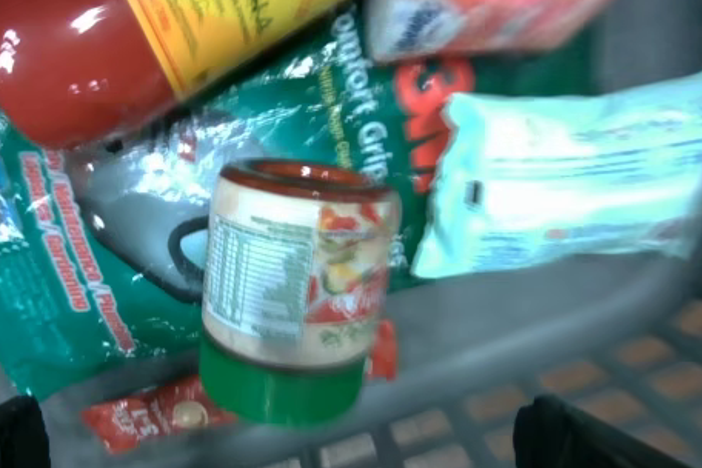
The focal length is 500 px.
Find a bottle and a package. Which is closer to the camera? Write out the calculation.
Bottle: pixel (97, 43), depth ≈ 14.7 cm
Package: pixel (576, 176), depth ≈ 18.7 cm
Compare the depths: 14.7 < 18.7
Answer: bottle
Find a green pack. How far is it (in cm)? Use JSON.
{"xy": [66, 231], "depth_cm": 20.2}
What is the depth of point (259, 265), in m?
0.154
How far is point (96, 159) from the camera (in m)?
0.199
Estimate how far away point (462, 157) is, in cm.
19.0
